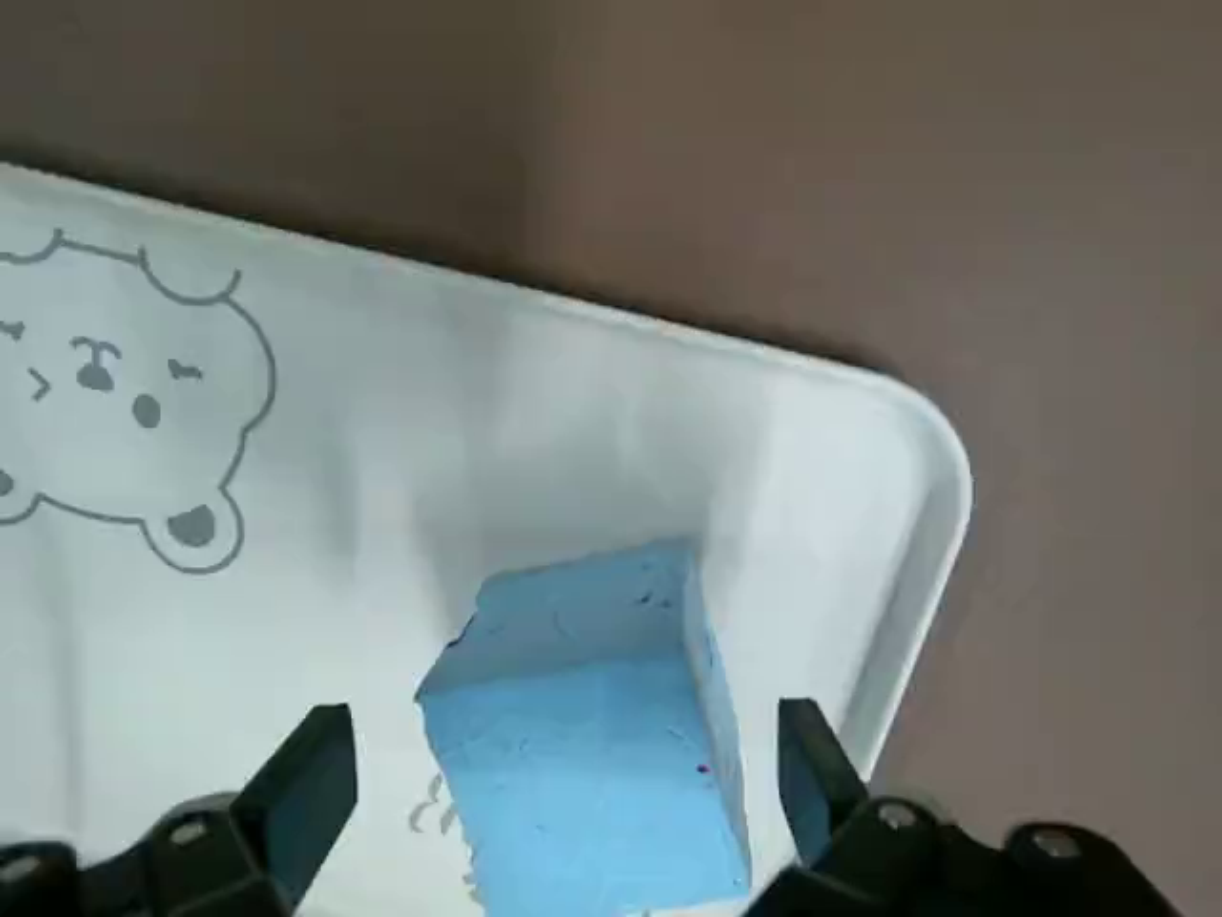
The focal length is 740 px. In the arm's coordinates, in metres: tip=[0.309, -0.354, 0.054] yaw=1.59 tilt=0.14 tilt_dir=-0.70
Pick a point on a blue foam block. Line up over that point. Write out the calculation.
Blue foam block: at (583, 736)
Going straight down, the gripper lands at: (573, 720)
Gap right in the image ≈ 0.004 m
Gap up in the image ≈ 0.005 m (measured in the arm's xy plane; from this camera angle, the point appears below the landing spot)
Image right, in the arm's axes = (cos(yaw), sin(yaw)) = (cos(1.59), sin(1.59)) = (-0.019, 1.000)
Image up, in the arm's axes = (-sin(yaw), cos(yaw)) = (-1.000, -0.019)
Move = gap right · image right + gap up · image up = 0.004 · (-0.019, 1.000) + 0.005 · (-1.000, -0.019) = (-0.005, 0.004) m
New position = tip + move = (0.309, -0.354) + (-0.005, 0.004) = (0.304, -0.350) m
Distance to move = √((-0.005)² + 0.004²) = 0.006 m
Already lined up (within 0.02 m)? 0.006 < 0.02, so yes
